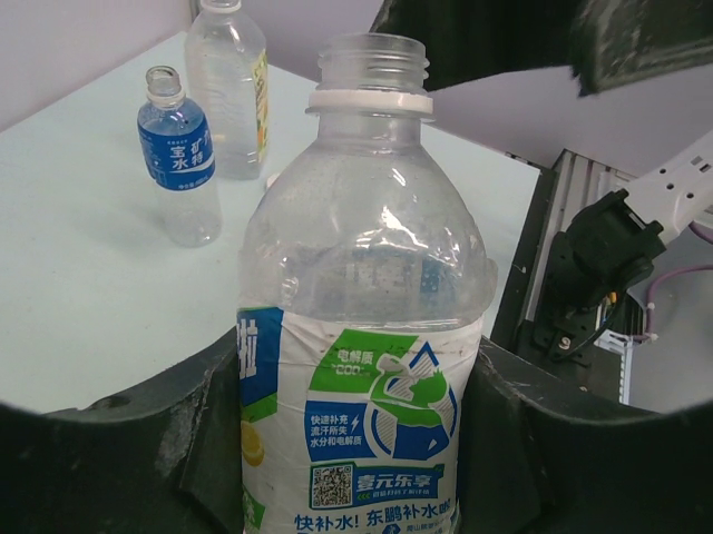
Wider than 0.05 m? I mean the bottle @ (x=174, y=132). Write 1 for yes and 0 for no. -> 1
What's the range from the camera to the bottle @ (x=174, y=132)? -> roughly 39.4 cm
